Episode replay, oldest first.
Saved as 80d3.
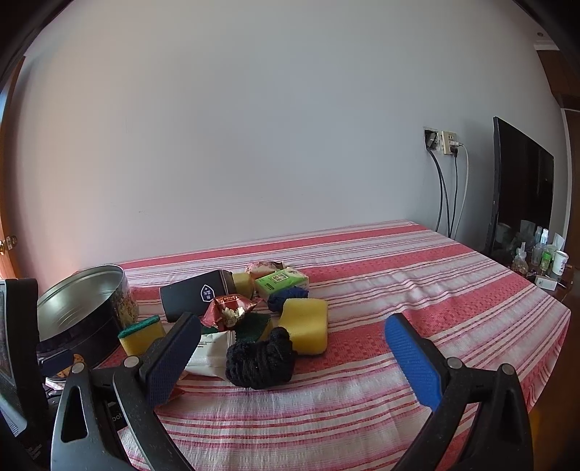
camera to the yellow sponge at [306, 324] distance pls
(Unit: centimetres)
21.6cm
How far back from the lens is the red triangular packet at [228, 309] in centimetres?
21.0cm
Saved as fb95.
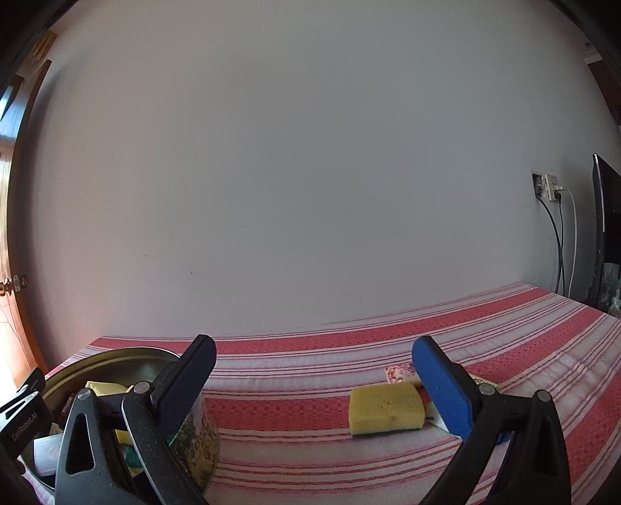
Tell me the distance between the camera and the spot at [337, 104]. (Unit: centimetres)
39.0cm
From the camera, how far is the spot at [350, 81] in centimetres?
37.9cm
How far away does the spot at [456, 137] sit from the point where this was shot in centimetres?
40.7cm
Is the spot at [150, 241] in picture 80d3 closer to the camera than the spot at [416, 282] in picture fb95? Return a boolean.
false
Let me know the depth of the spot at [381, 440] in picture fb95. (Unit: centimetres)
16.2cm
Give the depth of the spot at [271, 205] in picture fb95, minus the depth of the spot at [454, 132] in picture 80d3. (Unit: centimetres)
-14.3cm
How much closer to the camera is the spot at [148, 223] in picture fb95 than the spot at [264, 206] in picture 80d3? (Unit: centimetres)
14.0cm
